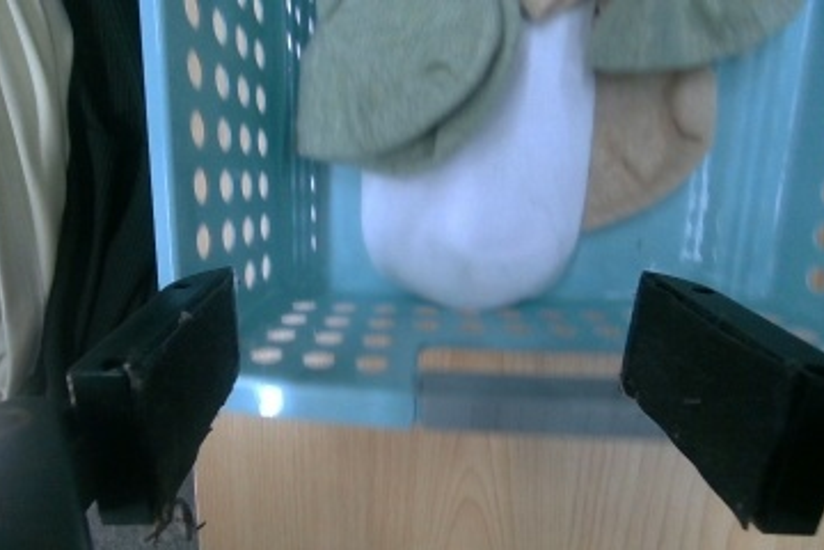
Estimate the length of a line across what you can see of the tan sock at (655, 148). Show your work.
Actual size ≈ 3.7 cm
Edges: (593, 143), (702, 152)
Size in pixels = √((702 − 593)² + (152 − 143)²) = 109 px
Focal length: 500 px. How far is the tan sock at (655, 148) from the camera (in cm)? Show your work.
Depth = focal length × actual size / size in pixels = 500 × 3.7 / 109 = 17.0 cm
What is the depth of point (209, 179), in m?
0.140
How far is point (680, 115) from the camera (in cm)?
17.1
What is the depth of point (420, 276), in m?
0.180
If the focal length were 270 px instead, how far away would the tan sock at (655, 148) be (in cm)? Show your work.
Depth = focal length × actual size / size in pixels = 270 × 3.7 / 109 = 9.2 cm
